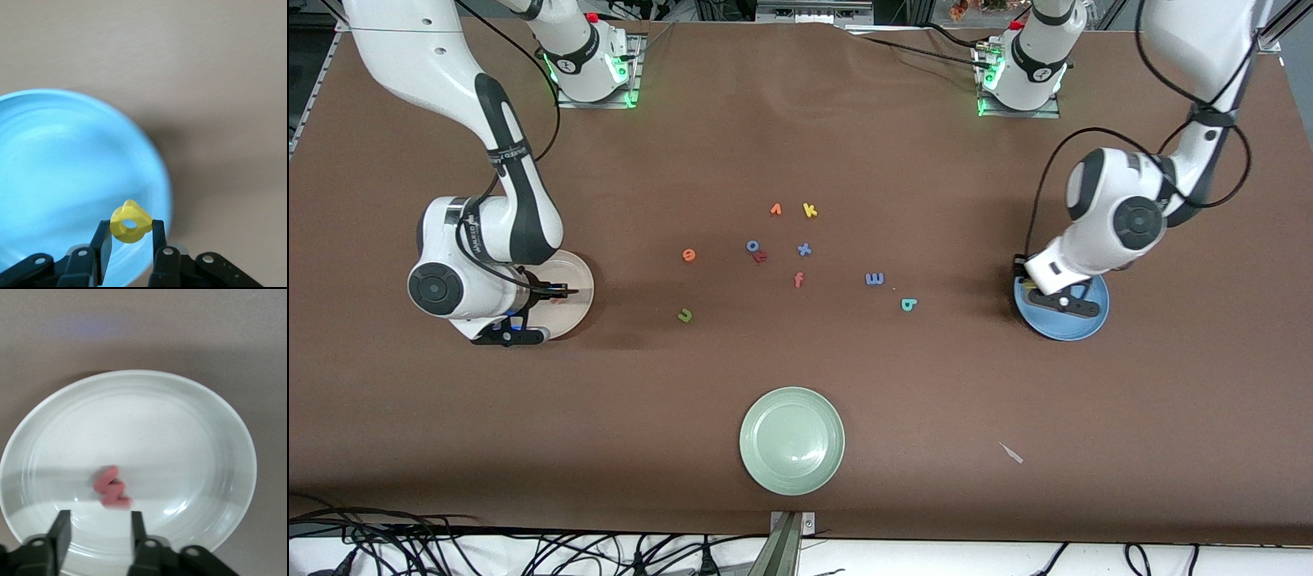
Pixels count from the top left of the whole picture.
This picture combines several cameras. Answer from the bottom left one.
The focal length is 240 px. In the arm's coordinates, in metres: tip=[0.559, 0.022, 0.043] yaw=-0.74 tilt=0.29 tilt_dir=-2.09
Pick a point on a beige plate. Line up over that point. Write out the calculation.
Beige plate: at (42, 431)
Spot straight below the gripper: (100, 489)
Gap right in the picture ≈ -0.040 m
Gap up in the picture ≈ 0.057 m
Picture right, in the arm's axes = (cos(yaw), sin(yaw)) = (cos(-0.74), sin(-0.74)) = (0.738, -0.674)
Picture up, in the arm's axes = (-sin(yaw), cos(yaw)) = (0.674, 0.738)
Move = gap right · picture right + gap up · picture up = -0.040 · (0.738, -0.674) + 0.057 · (0.674, 0.738) = (0.009, 0.069) m
New position = tip + move = (0.559, 0.022) + (0.009, 0.069) = (0.568, 0.091) m
Distance to move = √(0.009² + 0.069²) = 0.070 m
Lined up to begin with (within 0.02 m)? 0.070 ≥ 0.02, so no
